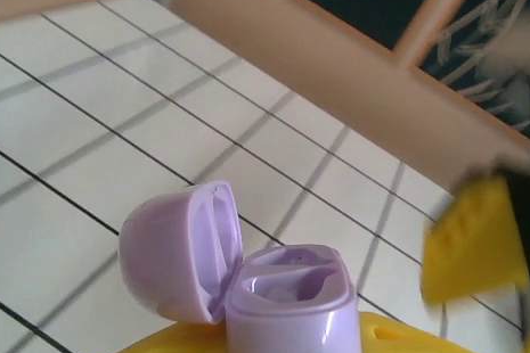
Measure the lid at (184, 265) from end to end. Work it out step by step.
Actual size ≈ 2.1 cm
Endpoints: (169, 194), (197, 322)
Size in the image = sqrt((197 - 169)^2 + (322 - 194)^2) = 131 px
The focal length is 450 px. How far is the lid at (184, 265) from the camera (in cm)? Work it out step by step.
Depth = focal length * actual size / size in the image = 450 * 2.1 / 131 = 7.2 cm
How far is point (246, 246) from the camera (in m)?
0.437
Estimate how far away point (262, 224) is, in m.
0.467
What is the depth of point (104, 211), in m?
0.394
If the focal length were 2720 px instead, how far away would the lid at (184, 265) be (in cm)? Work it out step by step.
Depth = focal length * actual size / size in the image = 2720 * 2.1 / 131 = 43.6 cm
